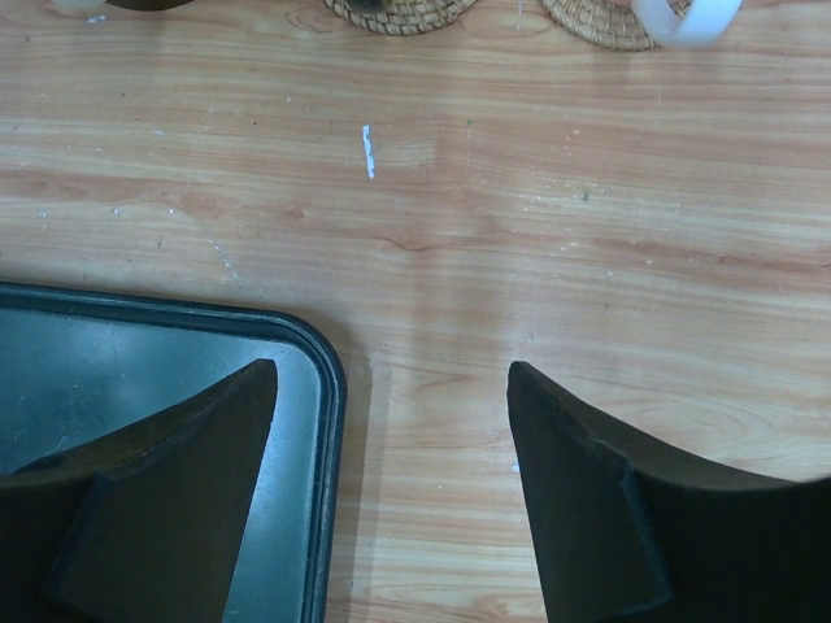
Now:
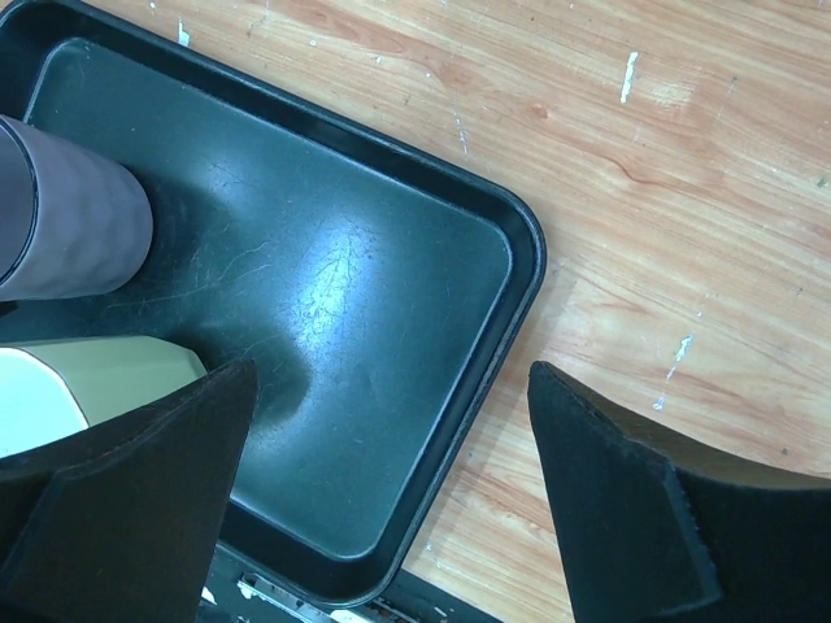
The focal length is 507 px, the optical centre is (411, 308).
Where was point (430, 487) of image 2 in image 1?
out of view
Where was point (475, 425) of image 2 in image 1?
[345, 551]
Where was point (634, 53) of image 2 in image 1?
[365, 127]
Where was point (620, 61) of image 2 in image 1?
[355, 138]
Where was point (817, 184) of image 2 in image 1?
[582, 199]
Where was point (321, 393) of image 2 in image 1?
hidden
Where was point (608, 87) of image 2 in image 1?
[352, 167]
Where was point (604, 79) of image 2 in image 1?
[346, 161]
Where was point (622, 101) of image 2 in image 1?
[371, 177]
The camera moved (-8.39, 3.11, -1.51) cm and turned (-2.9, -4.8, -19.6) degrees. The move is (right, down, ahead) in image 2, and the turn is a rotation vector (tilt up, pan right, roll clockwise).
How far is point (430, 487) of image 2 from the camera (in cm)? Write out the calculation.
Match in image 1: out of view, so can't triangulate
Depth ~ 25.6 cm
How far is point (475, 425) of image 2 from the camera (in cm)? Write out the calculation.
Match in image 1: (345, 551)
Lens distortion: small
Without the rotation = (345, 551) rotated by (2.9, 4.8, 19.6) degrees = (317, 490)
Disparity in x = 317 - 475 = -158 px
Pixels from centre = 317 - 411 = -94 px
Depth = (focal length * move right - pixels from centre * move ahead) / disparity = (507 * (-8.39) - (-94) * (-1.51)) / (-158) = (-4253.73 - 141.94) / (-158) = -4395.67 / (-158) = 27.8 cm
